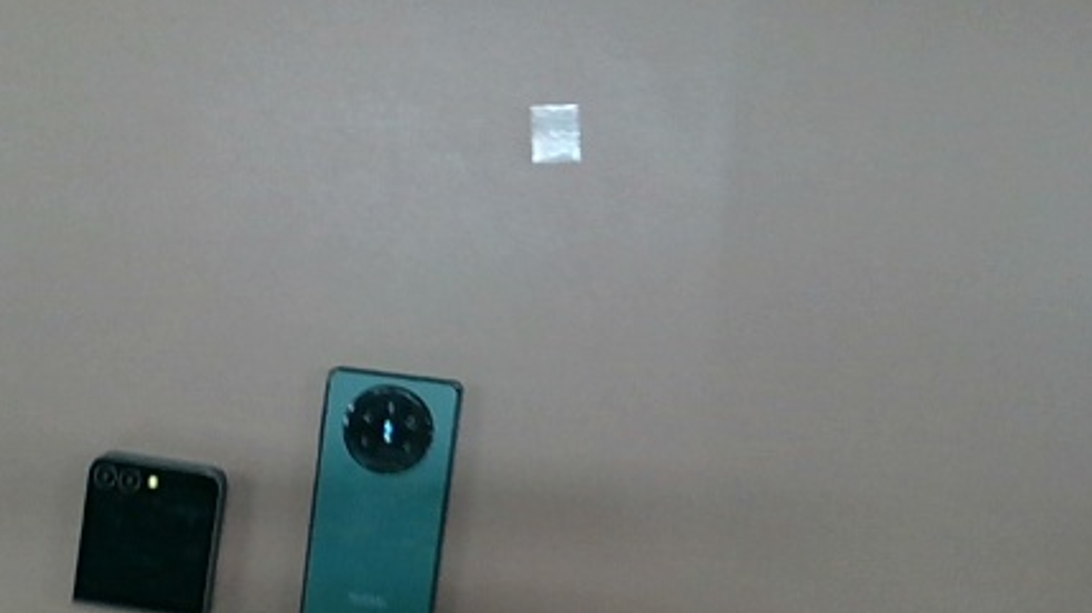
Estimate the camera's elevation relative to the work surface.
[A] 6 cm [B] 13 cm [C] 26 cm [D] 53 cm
D
